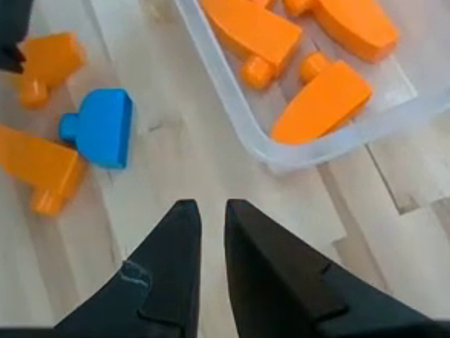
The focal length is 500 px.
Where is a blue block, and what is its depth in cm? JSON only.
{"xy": [95, 129], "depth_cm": 41.7}
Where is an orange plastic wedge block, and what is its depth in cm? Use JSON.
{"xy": [39, 161], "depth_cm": 41.7}
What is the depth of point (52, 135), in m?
0.454
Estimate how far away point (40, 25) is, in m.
0.491
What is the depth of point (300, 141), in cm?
38.5
